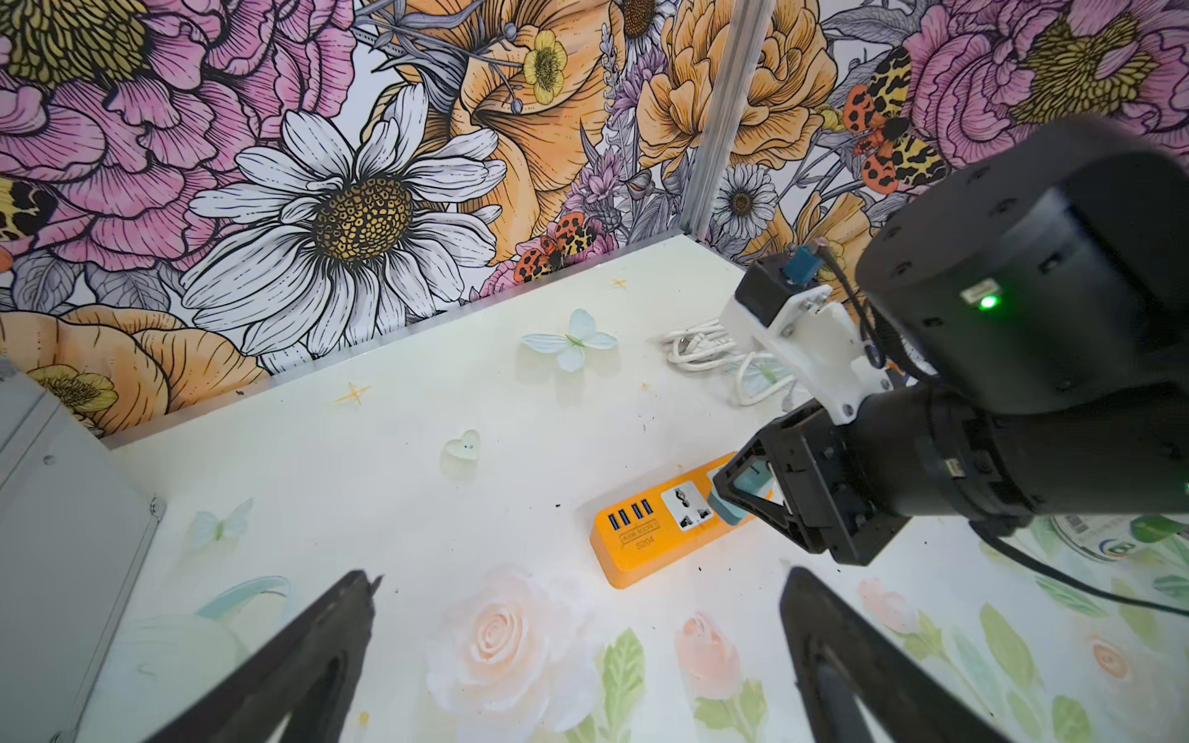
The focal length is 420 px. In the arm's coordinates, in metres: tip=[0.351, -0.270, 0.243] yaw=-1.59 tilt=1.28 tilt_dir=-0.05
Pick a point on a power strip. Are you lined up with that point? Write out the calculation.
Power strip: pixel (654, 527)
Where the gripper would land, going straight down: (547, 742)
Error right in the image ≈ 0.077 m
Error up in the image ≈ 0.120 m
Image right, in the arm's axes = (cos(yaw), sin(yaw)) = (cos(-1.59), sin(-1.59)) = (-0.019, -1.000)
Image up, in the arm's axes = (-sin(yaw), cos(yaw)) = (1.000, -0.019)
Move = error right * image right + error up * image up = 0.077 * (-0.019, -1.000) + 0.120 * (1.000, -0.019) = (0.119, -0.079) m
Goal = tip + move = (0.351, -0.270) + (0.119, -0.079) = (0.470, -0.349) m
Length of the move = sqrt(0.119^2 + (-0.079)^2) = 0.143 m
Lined up (within 0.02 m)? 0.143 >= 0.02, so no
